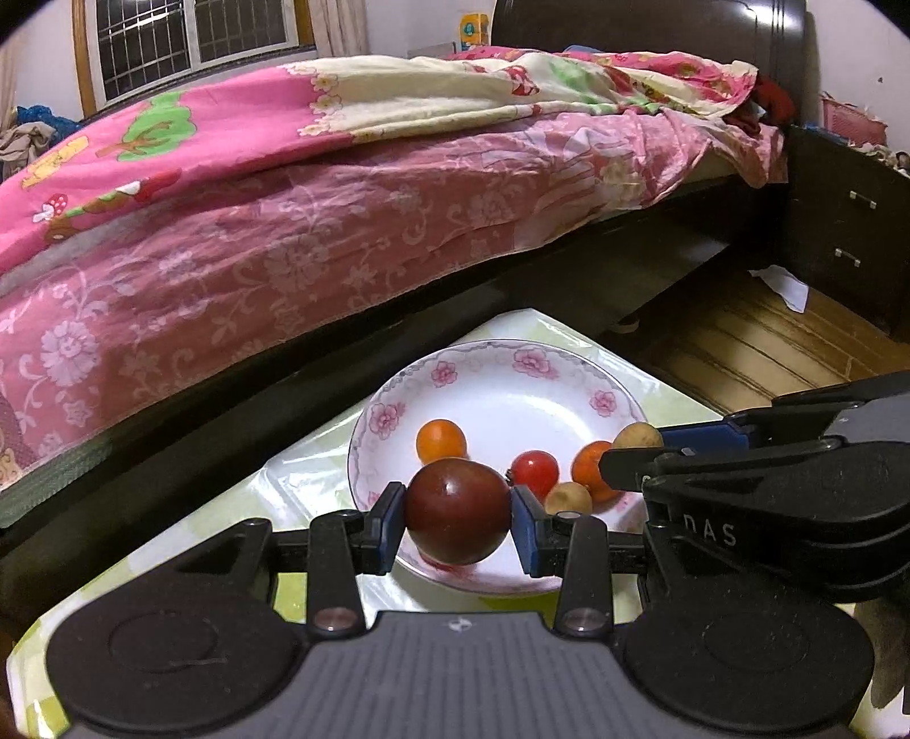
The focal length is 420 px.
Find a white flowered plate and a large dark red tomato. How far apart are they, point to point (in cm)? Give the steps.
White flowered plate: at (501, 370), depth ≈ 30.8 cm
Large dark red tomato: at (456, 512), depth ≈ 13.6 cm
Gap in the image plane ≈ 6.4 cm
Depth gap = 30.8 - 13.6 = 17.2 cm
Straight-line distance = sqrt(gap in the image plane^2 + depth gap^2) = sqrt(6.4^2 + 17.2^2) = 18.4 cm
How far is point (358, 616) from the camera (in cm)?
6.3
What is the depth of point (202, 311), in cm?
22.3
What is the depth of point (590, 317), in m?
0.489
